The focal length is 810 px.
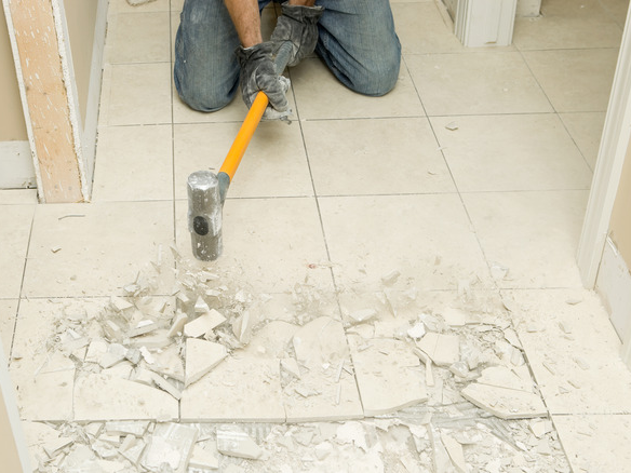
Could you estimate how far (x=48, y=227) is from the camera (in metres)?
1.98

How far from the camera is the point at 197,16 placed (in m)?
2.38

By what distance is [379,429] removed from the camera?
5.01 ft

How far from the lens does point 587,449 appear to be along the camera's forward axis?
1495 mm

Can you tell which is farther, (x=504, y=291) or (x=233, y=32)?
(x=233, y=32)

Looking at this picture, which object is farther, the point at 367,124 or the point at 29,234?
the point at 367,124

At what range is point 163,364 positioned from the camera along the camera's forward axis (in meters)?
1.64

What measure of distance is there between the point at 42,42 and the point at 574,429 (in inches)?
55.2

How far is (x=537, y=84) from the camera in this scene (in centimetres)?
263

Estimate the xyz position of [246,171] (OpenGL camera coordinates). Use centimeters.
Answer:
(-19, 18, -221)

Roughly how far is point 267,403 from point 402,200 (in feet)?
2.51

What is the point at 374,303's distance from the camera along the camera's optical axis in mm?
1796

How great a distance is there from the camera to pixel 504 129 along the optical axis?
7.92 ft

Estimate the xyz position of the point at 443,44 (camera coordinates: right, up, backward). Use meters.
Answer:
(0.45, 0.67, -2.85)

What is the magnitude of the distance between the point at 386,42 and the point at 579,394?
1.34 m

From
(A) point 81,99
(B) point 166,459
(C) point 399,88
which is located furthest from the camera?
(C) point 399,88

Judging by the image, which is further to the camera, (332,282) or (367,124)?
(367,124)

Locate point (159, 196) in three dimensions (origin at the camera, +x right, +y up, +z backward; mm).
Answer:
(-406, 105, -2097)

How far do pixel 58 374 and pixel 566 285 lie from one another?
1127mm

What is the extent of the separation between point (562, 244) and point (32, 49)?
52.5 inches

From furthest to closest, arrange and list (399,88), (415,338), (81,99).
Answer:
1. (399,88)
2. (81,99)
3. (415,338)

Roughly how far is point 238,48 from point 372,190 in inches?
21.8

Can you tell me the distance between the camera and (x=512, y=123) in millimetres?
2436
